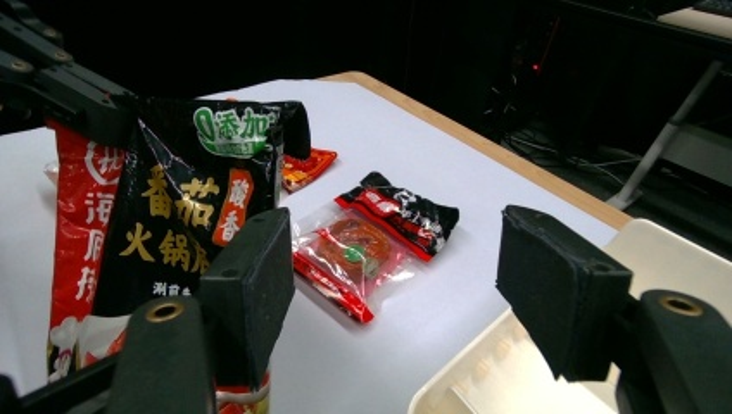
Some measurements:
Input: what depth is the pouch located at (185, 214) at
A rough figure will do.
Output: 17 cm
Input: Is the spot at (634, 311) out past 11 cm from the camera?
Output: Nope
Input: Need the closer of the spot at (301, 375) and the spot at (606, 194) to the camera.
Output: The spot at (301, 375)
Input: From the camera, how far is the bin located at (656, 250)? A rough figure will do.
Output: 27 cm
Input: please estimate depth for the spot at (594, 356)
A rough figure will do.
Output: 7 cm
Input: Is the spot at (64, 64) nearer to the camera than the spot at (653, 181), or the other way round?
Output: The spot at (64, 64)
